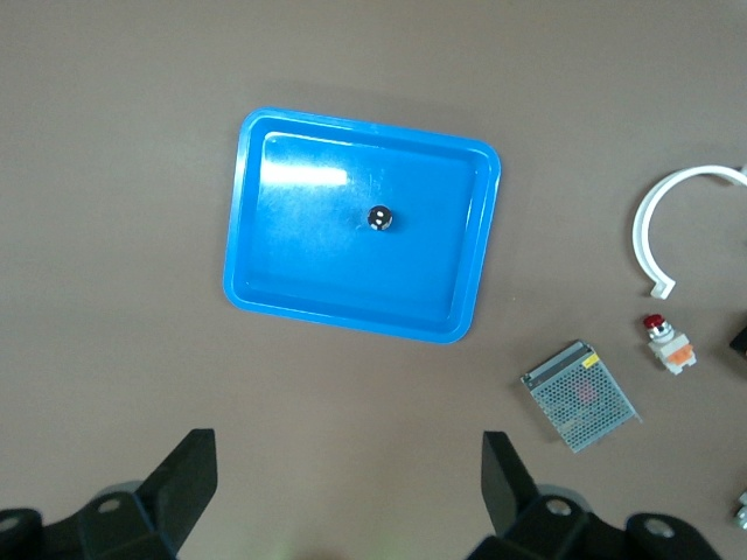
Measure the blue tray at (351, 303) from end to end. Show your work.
True size ≈ 33.6 cm
Endpoints: (231, 205), (486, 246)
Size in the image = √((486 − 231)² + (246 − 205)²) = 258 px
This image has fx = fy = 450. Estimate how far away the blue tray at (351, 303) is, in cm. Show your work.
Depth = focal length × true size / size in the image = 450 × 33.6 / 258 = 58.6 cm
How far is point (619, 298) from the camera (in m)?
0.616
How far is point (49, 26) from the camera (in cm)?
58.7
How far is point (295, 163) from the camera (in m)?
0.602
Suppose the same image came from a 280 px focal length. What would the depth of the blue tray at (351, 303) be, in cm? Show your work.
Depth = focal length × true size / size in the image = 280 × 33.6 / 258 = 36.5 cm
